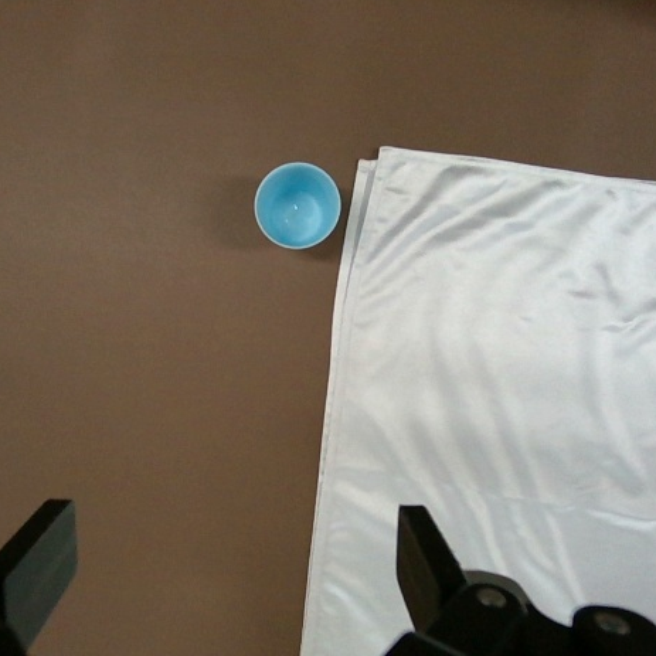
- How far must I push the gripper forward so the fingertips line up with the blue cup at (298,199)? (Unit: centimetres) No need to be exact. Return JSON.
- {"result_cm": 42}
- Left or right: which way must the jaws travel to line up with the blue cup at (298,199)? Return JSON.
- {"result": "right"}
